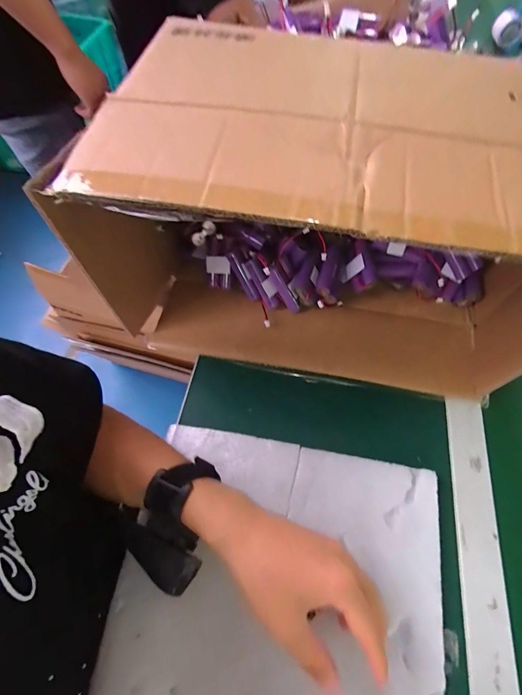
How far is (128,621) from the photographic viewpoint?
0.266m

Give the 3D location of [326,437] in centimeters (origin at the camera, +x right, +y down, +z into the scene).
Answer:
(7.6, 10.2, 36.3)

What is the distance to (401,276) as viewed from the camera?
416mm

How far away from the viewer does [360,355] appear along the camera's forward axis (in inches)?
16.50

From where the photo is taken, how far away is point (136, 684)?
246 mm

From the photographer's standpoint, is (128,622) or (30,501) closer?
(30,501)

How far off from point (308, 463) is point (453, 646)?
0.191 meters

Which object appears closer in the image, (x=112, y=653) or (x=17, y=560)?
(x=17, y=560)

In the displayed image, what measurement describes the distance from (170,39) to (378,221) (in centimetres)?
30.0

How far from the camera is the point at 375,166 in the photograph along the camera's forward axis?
0.223 meters

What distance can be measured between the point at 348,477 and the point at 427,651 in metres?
0.146

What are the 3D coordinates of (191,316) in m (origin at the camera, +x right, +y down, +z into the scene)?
(-0.087, -0.040, 0.422)

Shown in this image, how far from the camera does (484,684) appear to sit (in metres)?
0.251

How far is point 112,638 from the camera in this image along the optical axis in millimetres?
261

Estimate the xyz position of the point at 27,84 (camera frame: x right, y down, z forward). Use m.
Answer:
(-0.424, -0.482, 0.634)

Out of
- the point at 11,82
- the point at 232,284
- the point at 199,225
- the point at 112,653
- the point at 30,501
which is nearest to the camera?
the point at 30,501

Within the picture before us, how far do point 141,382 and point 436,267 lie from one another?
3.148 ft

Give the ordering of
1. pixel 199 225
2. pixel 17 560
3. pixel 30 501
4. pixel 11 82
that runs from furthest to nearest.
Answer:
pixel 11 82 → pixel 199 225 → pixel 30 501 → pixel 17 560

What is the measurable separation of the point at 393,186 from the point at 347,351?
0.761ft

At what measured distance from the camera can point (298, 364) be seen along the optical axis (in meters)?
0.397

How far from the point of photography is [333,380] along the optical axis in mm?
379

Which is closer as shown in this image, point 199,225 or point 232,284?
point 199,225

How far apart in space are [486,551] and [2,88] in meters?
1.030
